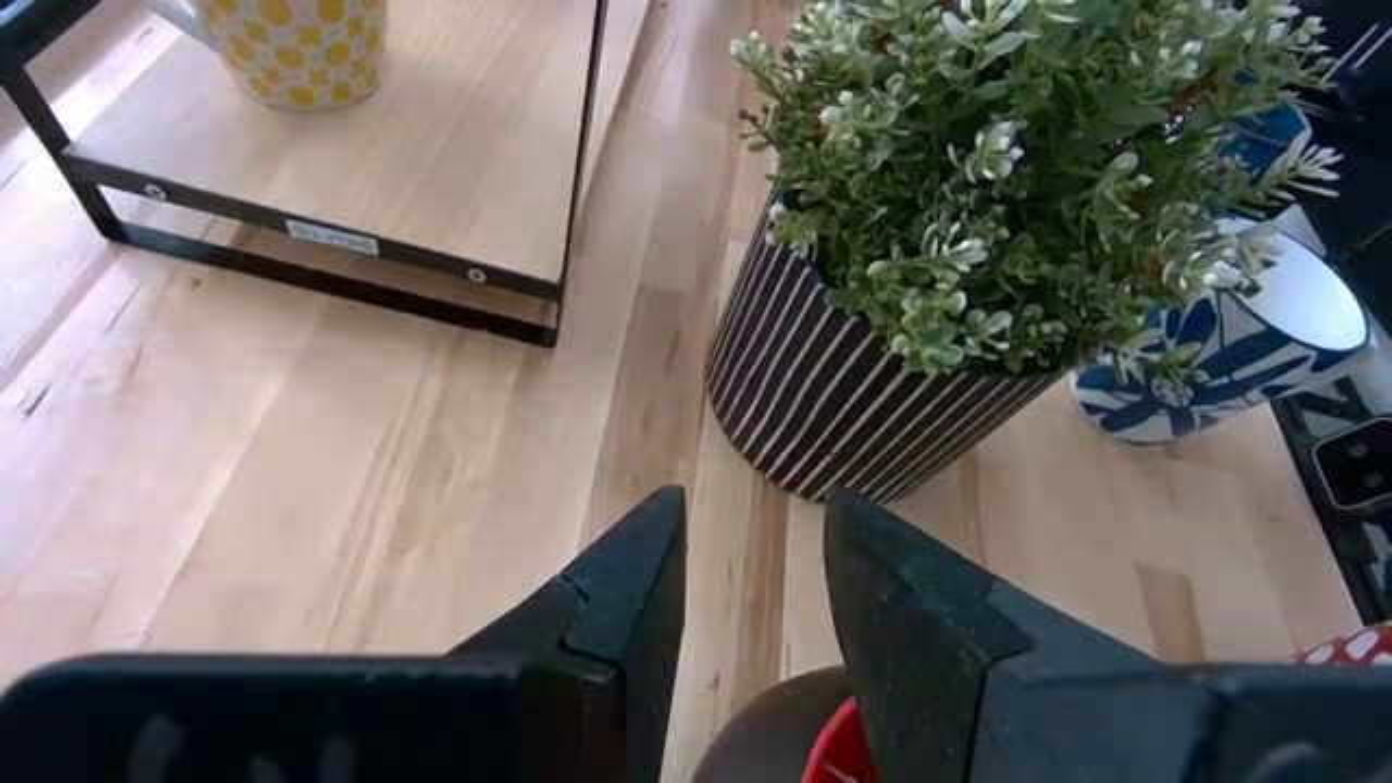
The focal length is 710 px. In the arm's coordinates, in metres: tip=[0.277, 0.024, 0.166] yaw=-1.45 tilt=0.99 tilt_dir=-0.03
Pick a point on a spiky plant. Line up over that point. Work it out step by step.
Spiky plant: at (955, 259)
Spot straight below the gripper: (621, 735)
Error right in the picture ≈ 0.064 m
Error up in the picture ≈ 0.091 m
Picture right, in the arm's axes = (cos(yaw), sin(yaw)) = (cos(-1.45), sin(-1.45)) = (0.121, -0.993)
Picture up, in the arm's axes = (-sin(yaw), cos(yaw)) = (0.993, 0.121)
Move = error right × picture right + error up × picture up = 0.064 × (0.121, -0.993) + 0.091 × (0.993, 0.121) = (0.098, -0.053) m
Target = tip + move = (0.277, 0.024) + (0.098, -0.053) = (0.375, -0.029) m
Distance to move = √(0.098² + (-0.053)²) = 0.111 m
Lined up already (within 0.02 m)? 0.111 ≥ 0.02, so no
